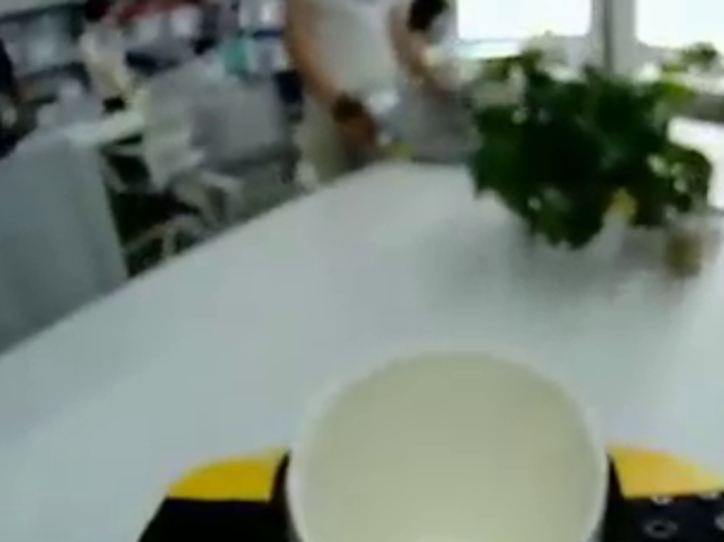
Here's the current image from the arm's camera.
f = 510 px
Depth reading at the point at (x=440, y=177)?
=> 113 cm
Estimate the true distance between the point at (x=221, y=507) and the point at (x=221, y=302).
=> 66 cm
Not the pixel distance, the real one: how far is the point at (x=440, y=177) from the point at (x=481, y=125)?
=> 48 cm
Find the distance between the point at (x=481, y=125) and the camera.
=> 64 cm
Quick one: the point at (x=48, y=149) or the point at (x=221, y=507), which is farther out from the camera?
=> the point at (x=48, y=149)
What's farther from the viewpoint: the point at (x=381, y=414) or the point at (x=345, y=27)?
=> the point at (x=345, y=27)
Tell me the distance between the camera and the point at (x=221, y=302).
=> 72 cm
